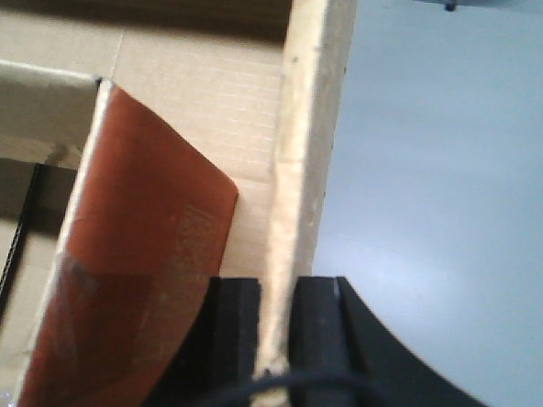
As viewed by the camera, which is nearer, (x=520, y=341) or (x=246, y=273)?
(x=246, y=273)

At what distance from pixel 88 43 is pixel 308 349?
0.974ft

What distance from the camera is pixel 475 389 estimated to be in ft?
3.375

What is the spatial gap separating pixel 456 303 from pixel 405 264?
0.453 feet

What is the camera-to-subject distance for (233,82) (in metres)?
0.296

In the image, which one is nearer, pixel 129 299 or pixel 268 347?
pixel 268 347

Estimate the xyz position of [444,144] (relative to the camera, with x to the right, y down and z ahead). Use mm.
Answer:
(432, -149, 1131)

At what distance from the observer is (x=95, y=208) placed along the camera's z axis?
5.90 inches

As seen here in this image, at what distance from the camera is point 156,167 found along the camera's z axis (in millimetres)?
183

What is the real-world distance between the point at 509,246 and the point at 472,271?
0.109 meters

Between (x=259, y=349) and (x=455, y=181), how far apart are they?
1101mm

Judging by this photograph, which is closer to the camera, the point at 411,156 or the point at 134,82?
the point at 134,82

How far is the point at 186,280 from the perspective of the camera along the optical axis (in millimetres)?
235

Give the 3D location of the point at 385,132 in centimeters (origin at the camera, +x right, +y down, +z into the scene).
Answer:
(29.3, -18.3, 115.6)

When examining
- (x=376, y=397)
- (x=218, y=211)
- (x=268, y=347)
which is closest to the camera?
(x=376, y=397)

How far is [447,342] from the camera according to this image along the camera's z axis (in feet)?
3.392

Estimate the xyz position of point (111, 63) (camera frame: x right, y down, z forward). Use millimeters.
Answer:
(-109, -96, 310)

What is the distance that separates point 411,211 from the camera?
1.102 metres

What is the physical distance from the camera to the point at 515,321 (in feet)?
3.419

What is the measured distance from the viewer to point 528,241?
3.507ft

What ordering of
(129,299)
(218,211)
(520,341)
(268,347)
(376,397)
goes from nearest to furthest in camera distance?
(376,397), (268,347), (129,299), (218,211), (520,341)

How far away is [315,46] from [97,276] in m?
0.105

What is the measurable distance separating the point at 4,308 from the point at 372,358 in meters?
0.282
